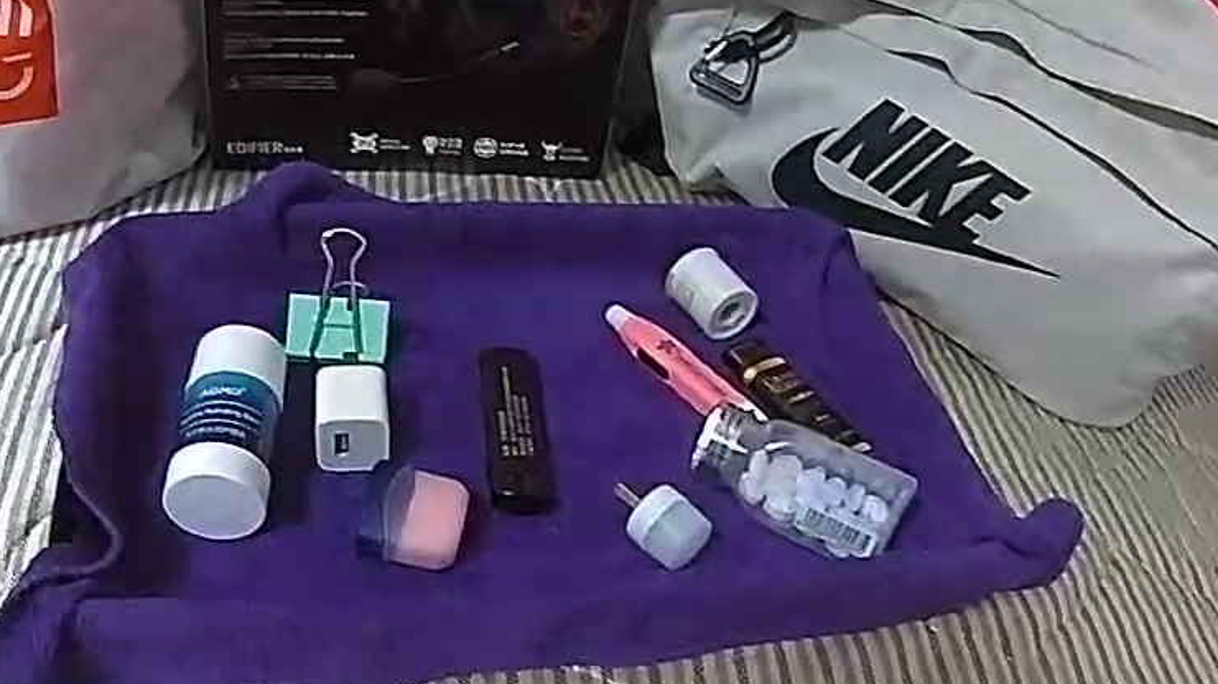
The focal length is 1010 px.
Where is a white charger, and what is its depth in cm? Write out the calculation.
Pixel: (351, 415)
Opposite edges: (353, 365), (353, 472)
Apparent size = 472 − 365 = 107 px
Real size ≈ 3.9 cm
Distance from the camera = focal length × real size ÷ apparent size = 1010 × 3.9 ÷ 107 = 36.8 cm
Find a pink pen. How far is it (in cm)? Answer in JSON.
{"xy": [669, 357], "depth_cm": 41.3}
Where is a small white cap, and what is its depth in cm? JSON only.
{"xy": [669, 522], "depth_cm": 34.3}
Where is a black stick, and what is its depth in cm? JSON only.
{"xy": [516, 431], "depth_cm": 37.9}
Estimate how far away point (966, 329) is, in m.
0.445
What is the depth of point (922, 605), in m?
0.338
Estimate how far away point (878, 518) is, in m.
0.341
